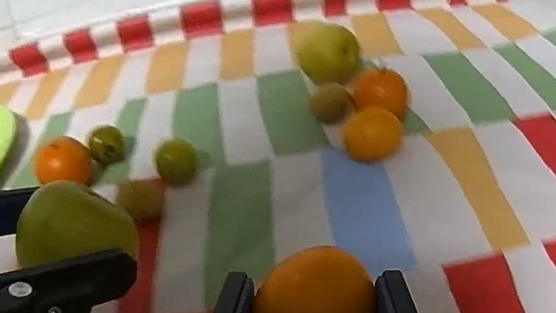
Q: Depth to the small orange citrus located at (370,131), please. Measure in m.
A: That's 0.274 metres.
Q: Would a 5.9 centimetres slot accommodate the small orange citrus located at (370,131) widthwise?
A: yes
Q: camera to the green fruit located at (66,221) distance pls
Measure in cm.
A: Looks like 14.1 centimetres.
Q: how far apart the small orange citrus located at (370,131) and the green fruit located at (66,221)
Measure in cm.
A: Close to 18.4 centimetres.
